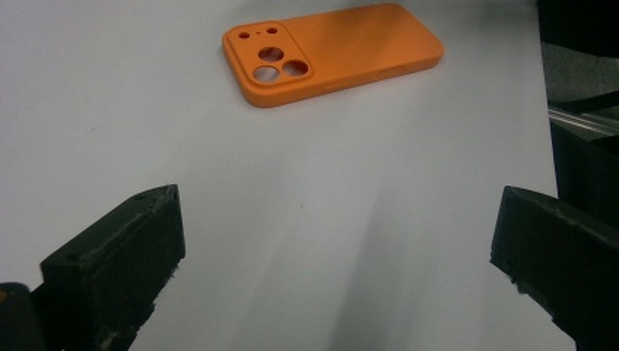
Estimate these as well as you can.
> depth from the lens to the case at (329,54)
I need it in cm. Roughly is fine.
approx. 21 cm
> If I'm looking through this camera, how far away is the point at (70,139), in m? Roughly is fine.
approx. 0.17 m
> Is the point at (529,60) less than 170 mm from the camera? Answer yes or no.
no
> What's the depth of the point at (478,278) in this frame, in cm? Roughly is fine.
approx. 15 cm
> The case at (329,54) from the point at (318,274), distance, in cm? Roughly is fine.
approx. 14 cm
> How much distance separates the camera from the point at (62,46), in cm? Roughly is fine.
approx. 22 cm
